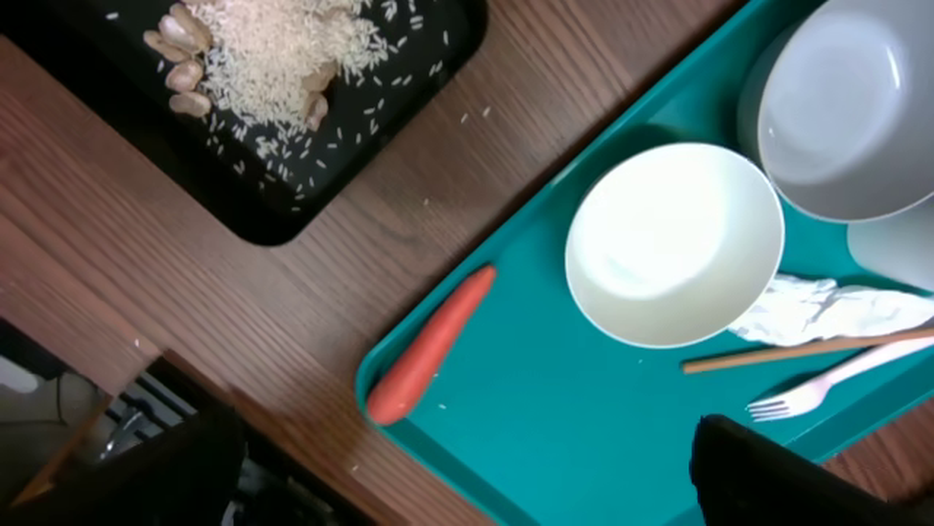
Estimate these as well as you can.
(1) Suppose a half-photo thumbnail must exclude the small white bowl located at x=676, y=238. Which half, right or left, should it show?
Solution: left
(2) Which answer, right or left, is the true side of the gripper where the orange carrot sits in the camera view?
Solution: left
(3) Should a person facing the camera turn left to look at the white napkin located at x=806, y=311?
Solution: yes
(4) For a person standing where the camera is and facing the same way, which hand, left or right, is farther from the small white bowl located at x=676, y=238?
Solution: left
